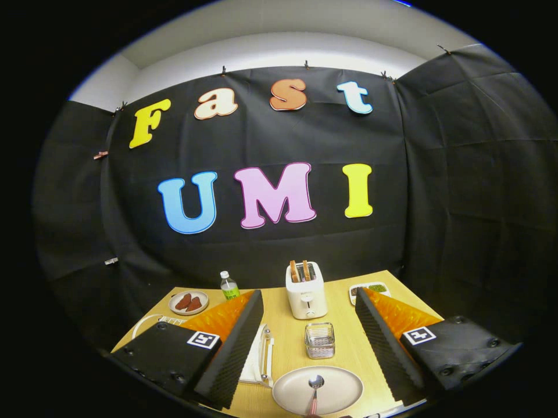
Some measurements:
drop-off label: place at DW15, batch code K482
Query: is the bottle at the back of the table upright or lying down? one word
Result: upright
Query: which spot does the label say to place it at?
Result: the label says to place it at DW15.
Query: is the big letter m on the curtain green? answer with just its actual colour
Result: pink
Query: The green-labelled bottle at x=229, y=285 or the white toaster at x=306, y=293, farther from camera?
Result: That would be the green-labelled bottle.
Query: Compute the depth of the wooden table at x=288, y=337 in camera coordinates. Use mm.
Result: 465 millimetres from the camera.
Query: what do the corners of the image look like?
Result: they're black, because the wide fisheye view only fills a rounded area.
